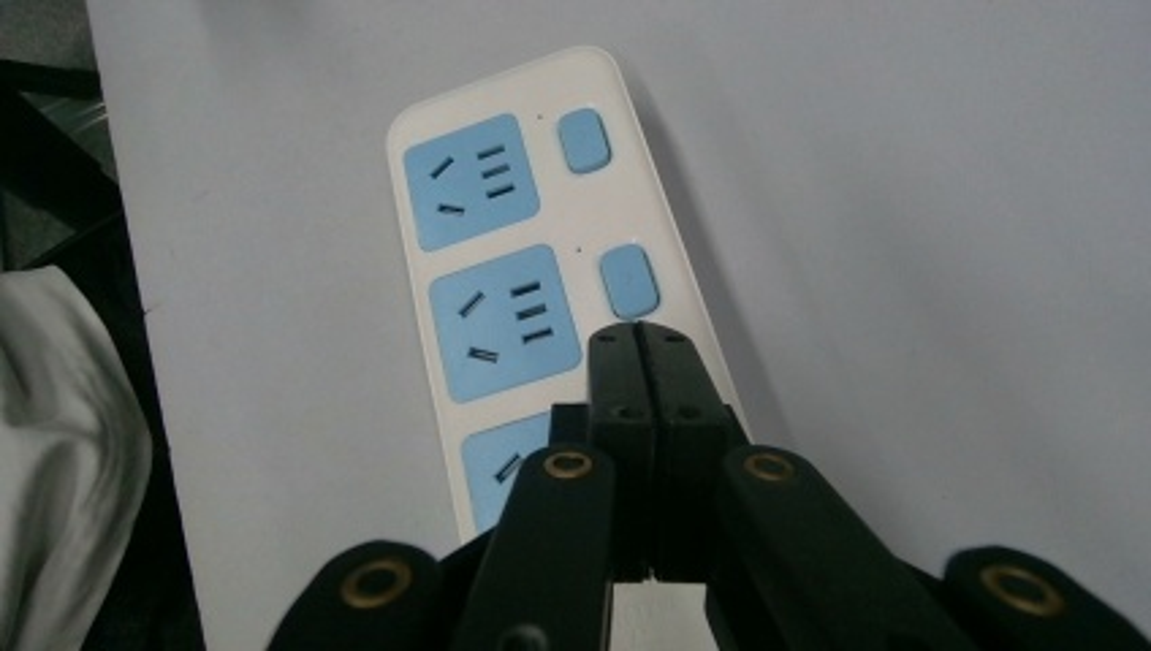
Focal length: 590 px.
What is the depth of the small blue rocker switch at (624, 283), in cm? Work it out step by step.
True span ≈ 1.2 cm
Opposite edges: (605, 290), (651, 274)
Span in the image = √((651 - 605)² + (290 - 274)²) = 49 px
Distance = focal length · true span / span in the image = 590 · 1.2 / 49 = 14.4 cm
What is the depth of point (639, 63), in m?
0.193
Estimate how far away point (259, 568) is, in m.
0.171
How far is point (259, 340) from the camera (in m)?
0.193
